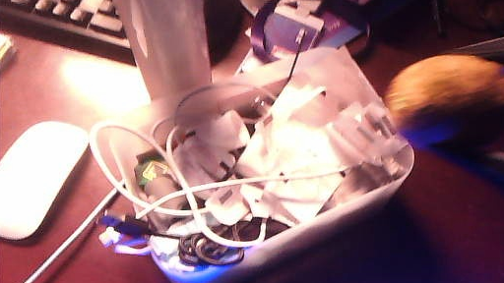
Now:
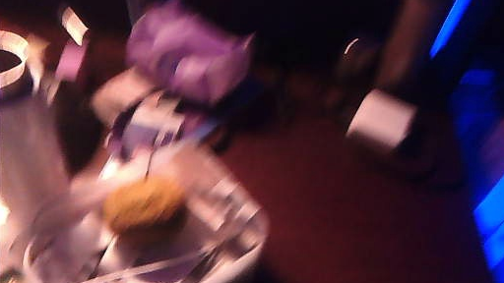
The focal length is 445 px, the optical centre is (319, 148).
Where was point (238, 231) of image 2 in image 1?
[383, 155]
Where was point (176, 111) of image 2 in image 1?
[318, 11]
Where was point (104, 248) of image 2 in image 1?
[243, 146]
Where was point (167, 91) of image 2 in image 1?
out of view
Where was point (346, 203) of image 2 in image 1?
[498, 142]
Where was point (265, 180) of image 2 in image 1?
hidden
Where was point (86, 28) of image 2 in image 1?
out of view
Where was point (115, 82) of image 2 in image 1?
out of view
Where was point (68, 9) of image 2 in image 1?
out of view
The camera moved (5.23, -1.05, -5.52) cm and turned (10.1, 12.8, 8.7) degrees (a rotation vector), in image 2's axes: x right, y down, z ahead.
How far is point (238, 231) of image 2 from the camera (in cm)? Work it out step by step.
Same point in image 1: (383, 155)
Lens distortion: small
Without the rotation = (383, 155) rotated by (-10.1, -12.8, -8.7) degrees = (290, 232)
Shift in x = 290 - 238 = 52 px
Pixels from centre = 290 - 319 = -29 px
Depth = (focal length * move right - pixels from centre * move ahead) / shift = (445 * 5.23 - (-29) * (-5.52)) / 52 = (2327.35 - 160.08) / 52 = 2167.27 / 52 = 41.7 cm
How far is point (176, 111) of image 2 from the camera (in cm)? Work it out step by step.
Same point in image 1: (318, 11)
Lens distortion: small
Without the rotation = (318, 11) rotated by (-10.1, -12.8, -8.7) degrees = (204, 100)
Shift in x = 204 - 176 = 28 px
Pixels from centre = 204 - 319 = -115 px
Depth = (focal length * move right - pixels from centre * move ahead) / shift = (445 * 5.23 - (-115) * (-5.52)) / 28 = (2327.35 - 634.8) / 28 = 1692.55 / 28 = 60.4 cm
